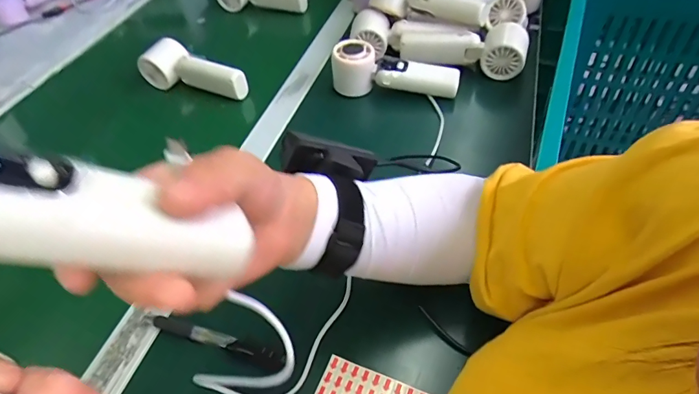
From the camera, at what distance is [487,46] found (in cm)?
55.1

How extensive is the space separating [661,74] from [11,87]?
39.71 inches

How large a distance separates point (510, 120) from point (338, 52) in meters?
0.251

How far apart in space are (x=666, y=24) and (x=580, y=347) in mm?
596

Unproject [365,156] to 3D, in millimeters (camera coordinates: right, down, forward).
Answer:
(12, -31, 323)

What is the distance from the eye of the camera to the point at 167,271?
162 millimetres

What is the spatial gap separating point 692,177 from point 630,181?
27 millimetres

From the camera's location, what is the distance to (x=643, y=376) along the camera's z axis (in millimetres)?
177

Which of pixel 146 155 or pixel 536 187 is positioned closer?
pixel 536 187

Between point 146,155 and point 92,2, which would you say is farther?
point 92,2

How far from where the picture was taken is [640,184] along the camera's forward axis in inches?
8.23

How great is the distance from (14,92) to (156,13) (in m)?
0.464

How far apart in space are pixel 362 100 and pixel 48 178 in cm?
47.1

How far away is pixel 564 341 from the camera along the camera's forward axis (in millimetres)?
217

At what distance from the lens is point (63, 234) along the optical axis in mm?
139

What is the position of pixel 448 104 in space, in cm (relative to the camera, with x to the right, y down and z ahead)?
(13.0, -12.1, 55.7)

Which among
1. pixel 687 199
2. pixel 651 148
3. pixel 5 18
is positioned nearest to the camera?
pixel 687 199

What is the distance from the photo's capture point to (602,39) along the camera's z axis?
2.109ft

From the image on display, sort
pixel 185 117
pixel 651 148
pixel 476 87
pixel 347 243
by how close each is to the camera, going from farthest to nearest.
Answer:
pixel 185 117
pixel 476 87
pixel 347 243
pixel 651 148

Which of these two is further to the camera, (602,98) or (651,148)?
(602,98)

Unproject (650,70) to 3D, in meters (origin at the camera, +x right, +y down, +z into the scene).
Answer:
(0.461, -0.192, 0.650)

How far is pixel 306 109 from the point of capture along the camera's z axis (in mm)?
613

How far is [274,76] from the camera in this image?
0.897 metres
